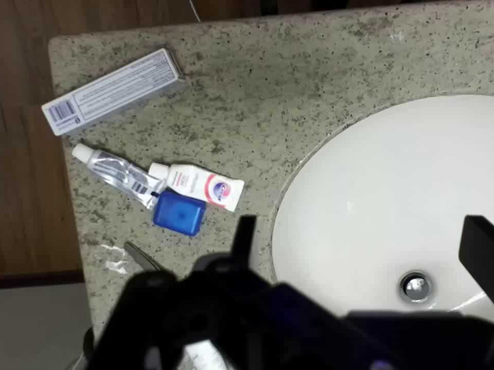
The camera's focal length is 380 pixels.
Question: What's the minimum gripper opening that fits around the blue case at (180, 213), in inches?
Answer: About 2.1 inches.

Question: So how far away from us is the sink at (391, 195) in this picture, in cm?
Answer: About 43.8 centimeters.

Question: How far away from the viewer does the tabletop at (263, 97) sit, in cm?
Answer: About 40.9 centimeters.

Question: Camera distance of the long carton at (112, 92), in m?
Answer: About 0.389 meters.

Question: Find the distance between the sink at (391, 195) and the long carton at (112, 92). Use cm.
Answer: About 32.3 centimeters.

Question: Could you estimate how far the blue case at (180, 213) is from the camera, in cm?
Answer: About 41.5 centimeters.

